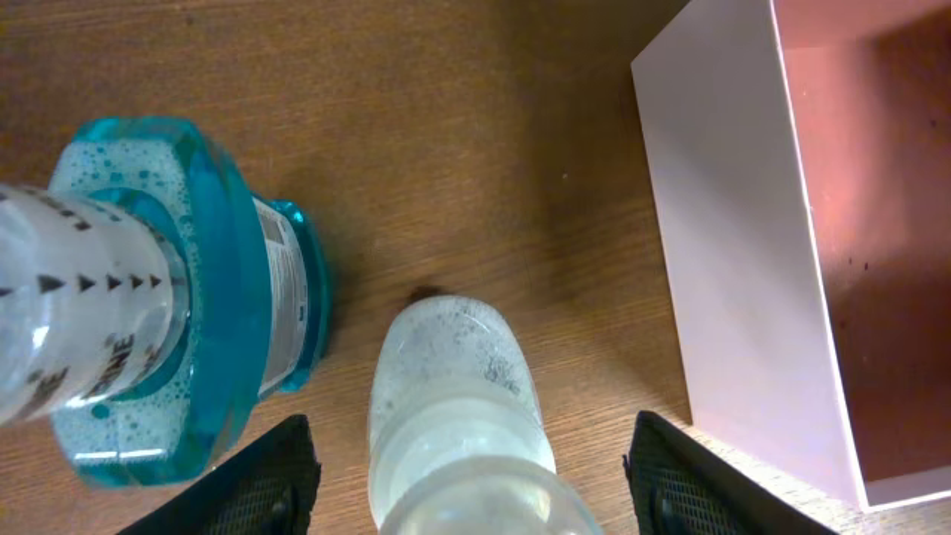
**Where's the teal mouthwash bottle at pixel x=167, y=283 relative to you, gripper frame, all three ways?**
0.050 metres to the left / 0.036 metres up / 0.002 metres back.

